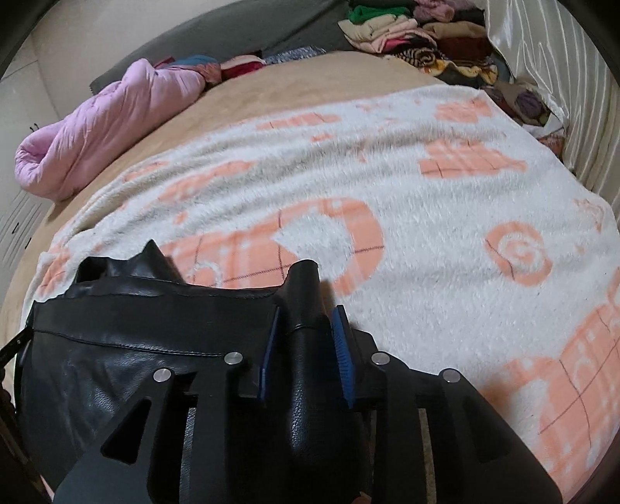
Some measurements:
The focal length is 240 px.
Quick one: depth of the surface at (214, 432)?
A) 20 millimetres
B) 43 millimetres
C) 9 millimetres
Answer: B) 43 millimetres
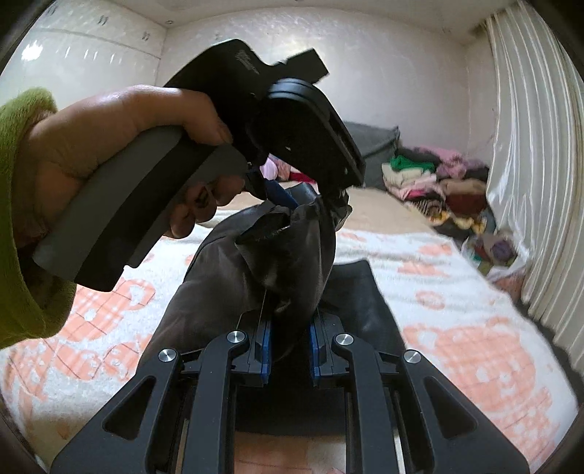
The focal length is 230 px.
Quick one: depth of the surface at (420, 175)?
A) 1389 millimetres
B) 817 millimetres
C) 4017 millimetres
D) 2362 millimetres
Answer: A) 1389 millimetres
